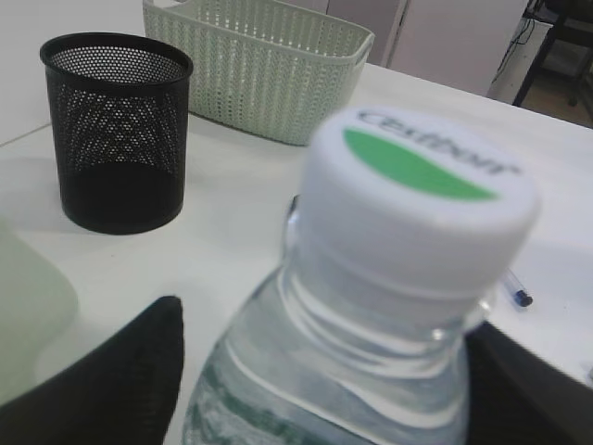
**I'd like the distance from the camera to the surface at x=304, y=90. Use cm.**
39.1 centimetres

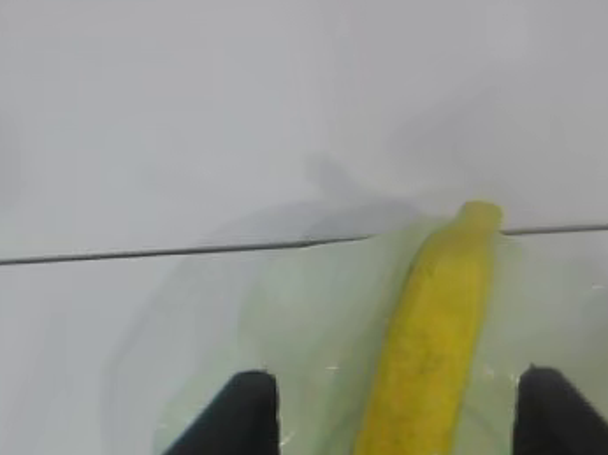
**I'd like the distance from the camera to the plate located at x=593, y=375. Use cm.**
37.4 centimetres

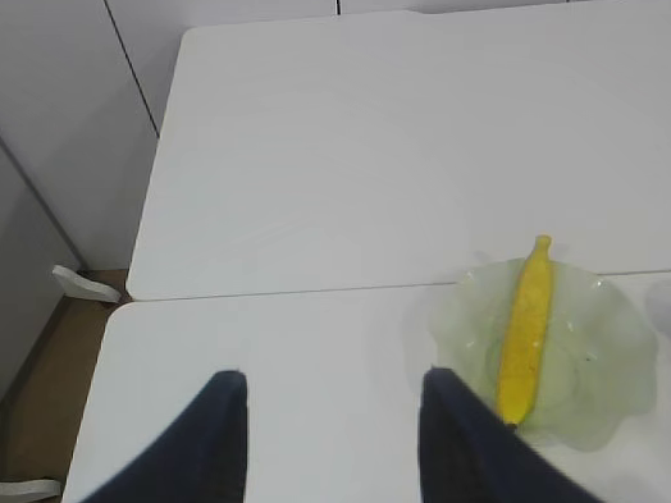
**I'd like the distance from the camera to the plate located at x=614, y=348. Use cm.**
65.5 centimetres

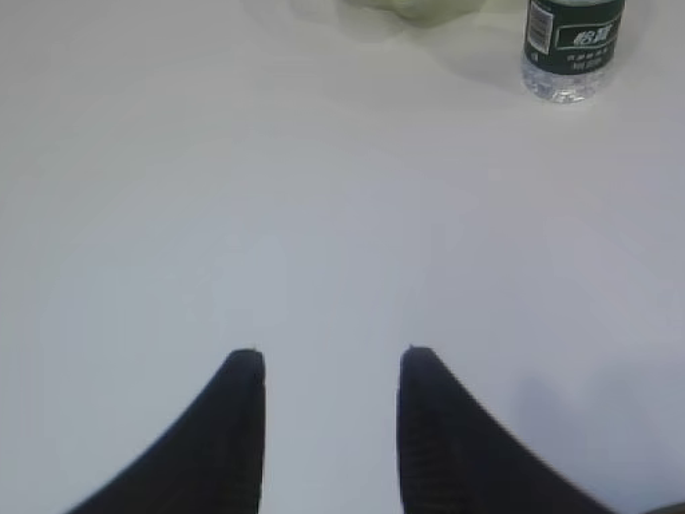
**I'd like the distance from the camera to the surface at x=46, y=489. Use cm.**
35.9 centimetres

